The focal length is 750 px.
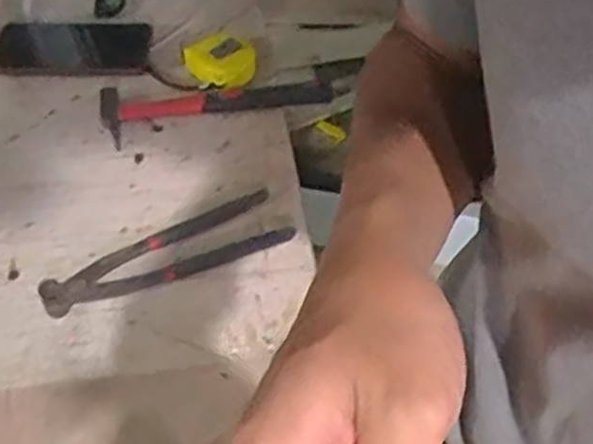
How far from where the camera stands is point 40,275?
2.174 feet

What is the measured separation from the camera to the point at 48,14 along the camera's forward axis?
2.848 feet

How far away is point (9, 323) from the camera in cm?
63.4

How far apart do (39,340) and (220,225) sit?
0.606 ft

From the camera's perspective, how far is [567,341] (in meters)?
0.293

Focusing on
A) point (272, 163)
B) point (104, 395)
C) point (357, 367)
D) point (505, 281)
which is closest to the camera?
point (357, 367)

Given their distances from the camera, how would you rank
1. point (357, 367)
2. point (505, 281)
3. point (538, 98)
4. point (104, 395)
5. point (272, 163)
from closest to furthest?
point (357, 367) < point (538, 98) < point (505, 281) < point (104, 395) < point (272, 163)

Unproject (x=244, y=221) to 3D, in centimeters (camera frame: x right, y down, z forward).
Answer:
(-4.8, -0.1, 69.4)

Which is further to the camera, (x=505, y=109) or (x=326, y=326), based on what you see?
(x=505, y=109)

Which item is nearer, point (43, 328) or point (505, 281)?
point (505, 281)

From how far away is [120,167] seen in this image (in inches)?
29.12

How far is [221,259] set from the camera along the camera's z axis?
2.205 ft

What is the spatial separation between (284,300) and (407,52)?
0.298 meters

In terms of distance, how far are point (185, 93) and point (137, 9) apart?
14.5 centimetres

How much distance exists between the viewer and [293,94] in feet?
2.623

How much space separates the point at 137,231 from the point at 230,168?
112mm

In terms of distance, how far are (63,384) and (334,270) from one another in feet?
1.367

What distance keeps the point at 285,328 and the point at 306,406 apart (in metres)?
0.419

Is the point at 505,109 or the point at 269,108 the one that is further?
the point at 269,108

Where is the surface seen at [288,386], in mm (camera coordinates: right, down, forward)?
(-2, 48, 217)

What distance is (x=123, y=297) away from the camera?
642 millimetres

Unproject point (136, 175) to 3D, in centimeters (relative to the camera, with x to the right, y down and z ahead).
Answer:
(-15.6, -4.5, 73.4)

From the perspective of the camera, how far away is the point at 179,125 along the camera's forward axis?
0.775m
